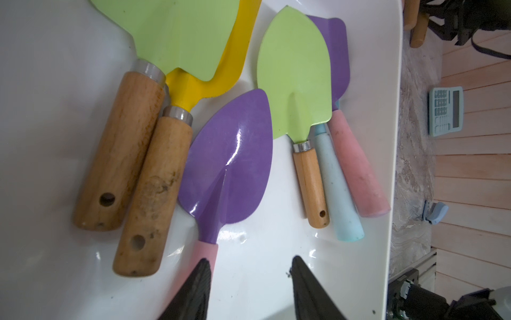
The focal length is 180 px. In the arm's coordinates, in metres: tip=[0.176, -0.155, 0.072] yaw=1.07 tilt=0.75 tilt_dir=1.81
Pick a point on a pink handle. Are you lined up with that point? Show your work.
Pink handle: at (208, 253)
Spot straight below the gripper: (217, 237)
Offset right in the picture: about -0.007 m
Offset up in the picture: about -0.010 m
Picture right, in the arm's axes = (cos(yaw), sin(yaw)) = (cos(1.07), sin(1.07)) = (0.480, 0.877)
Picture up, in the arm's axes = (-sin(yaw), cos(yaw)) = (-0.877, 0.480)
Move = offset right * picture right + offset up * picture up = -0.007 * (0.480, 0.877) + (-0.010) * (-0.877, 0.480) = (0.005, -0.011) m
Target = tip + move = (0.176, -0.155) + (0.005, -0.011) = (0.181, -0.166) m
Distance to move = sqrt(0.005^2 + (-0.011)^2) = 0.012 m
Lined up (within 0.02 m)? 0.012 < 0.02, so yes
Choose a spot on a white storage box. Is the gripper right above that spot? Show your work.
White storage box: at (373, 139)
Spot straight below the gripper: (217, 237)
Offset right in the picture: about 0.149 m
Offset up in the picture: about 0.073 m
Picture right, in the arm's axes = (cos(yaw), sin(yaw)) = (cos(1.07), sin(1.07)) = (0.480, 0.877)
Picture up, in the arm's axes = (-sin(yaw), cos(yaw)) = (-0.877, 0.480)
Move = offset right * picture right + offset up * picture up = 0.149 * (0.480, 0.877) + 0.073 * (-0.877, 0.480) = (0.007, 0.166) m
Target = tip + move = (0.176, -0.155) + (0.007, 0.166) = (0.183, 0.011) m
Distance to move = sqrt(0.007^2 + 0.166^2) = 0.166 m
Lined up (within 0.02 m)? 0.166 >= 0.02, so no
